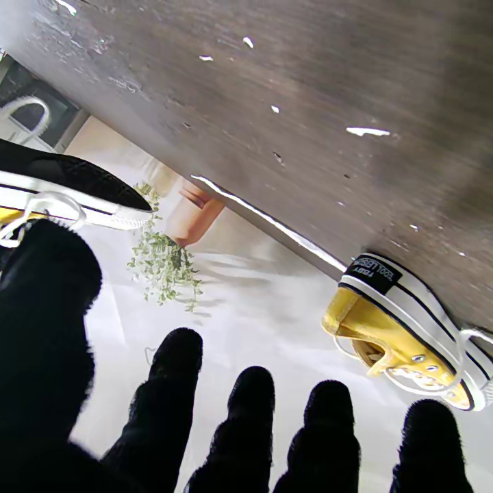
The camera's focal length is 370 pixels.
Based on the image, is the shoe at (x=387, y=317) less than 30 millimeters across? -> No.
Horizontally speaking, does the shoe at (x=387, y=317) need to move left or right to be in the middle of the image? -> Left.
